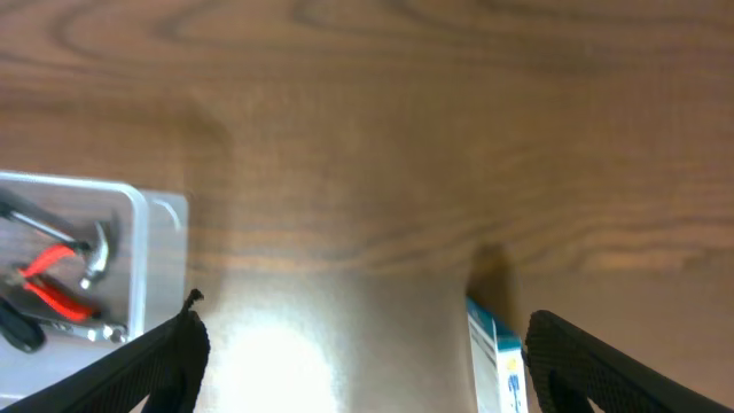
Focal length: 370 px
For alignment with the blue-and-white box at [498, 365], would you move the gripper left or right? To bring the tool in line with the blue-and-white box at [498, 365], nudge it right.
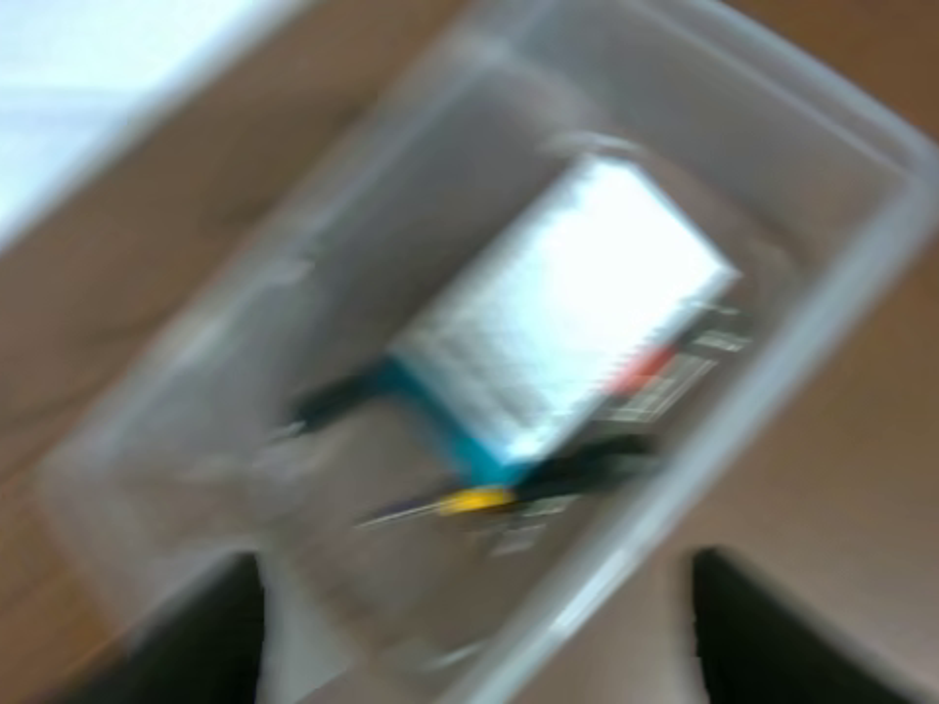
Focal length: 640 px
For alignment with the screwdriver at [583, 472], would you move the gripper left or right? To bring the tool in line with the screwdriver at [583, 472], nudge it right.
